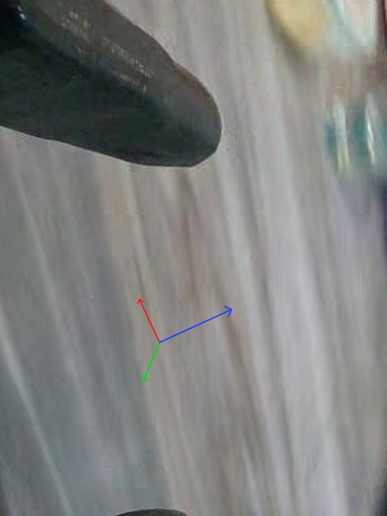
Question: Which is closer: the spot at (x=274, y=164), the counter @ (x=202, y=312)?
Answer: The counter @ (x=202, y=312).

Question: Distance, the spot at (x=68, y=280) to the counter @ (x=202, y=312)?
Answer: 8.4 cm.

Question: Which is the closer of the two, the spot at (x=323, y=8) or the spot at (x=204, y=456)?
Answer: The spot at (x=204, y=456).

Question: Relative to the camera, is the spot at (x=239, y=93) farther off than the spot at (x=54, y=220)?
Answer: Yep.

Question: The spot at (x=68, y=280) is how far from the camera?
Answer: 18.1 cm.

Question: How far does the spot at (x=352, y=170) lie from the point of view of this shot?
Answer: 42.5 cm.

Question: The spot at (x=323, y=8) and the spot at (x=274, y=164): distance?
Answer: 8.9 cm.

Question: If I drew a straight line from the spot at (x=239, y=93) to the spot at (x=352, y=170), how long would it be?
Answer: 16.7 cm.

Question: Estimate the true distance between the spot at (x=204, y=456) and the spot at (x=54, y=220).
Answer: 13.5 cm.

